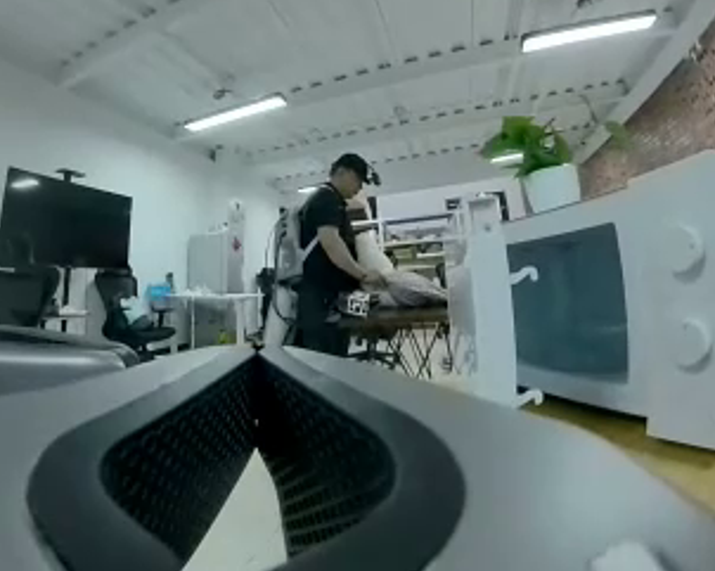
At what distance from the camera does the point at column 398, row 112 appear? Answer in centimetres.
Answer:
about 411.9 centimetres
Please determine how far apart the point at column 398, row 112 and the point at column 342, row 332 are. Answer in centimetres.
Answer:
about 330.4 centimetres
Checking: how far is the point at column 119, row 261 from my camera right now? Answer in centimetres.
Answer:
about 282.0 centimetres
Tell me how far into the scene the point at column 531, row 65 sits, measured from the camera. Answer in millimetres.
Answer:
about 3296 millimetres
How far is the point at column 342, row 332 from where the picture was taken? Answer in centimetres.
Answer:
about 185.2 centimetres
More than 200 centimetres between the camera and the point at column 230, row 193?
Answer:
yep
